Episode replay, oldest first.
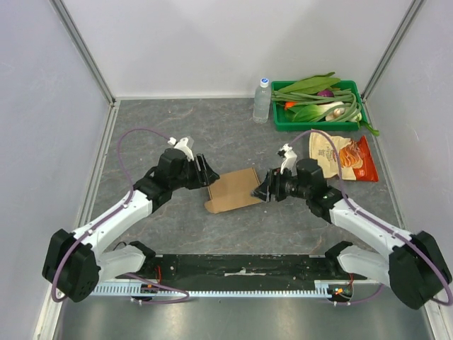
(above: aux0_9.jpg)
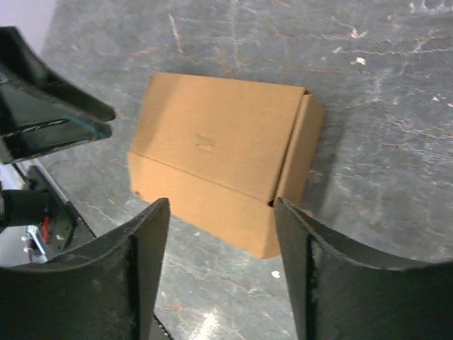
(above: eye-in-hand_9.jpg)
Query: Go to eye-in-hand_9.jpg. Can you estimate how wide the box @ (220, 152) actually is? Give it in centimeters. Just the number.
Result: 18.1
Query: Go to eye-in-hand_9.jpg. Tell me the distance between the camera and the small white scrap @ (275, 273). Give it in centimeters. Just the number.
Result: 26.0
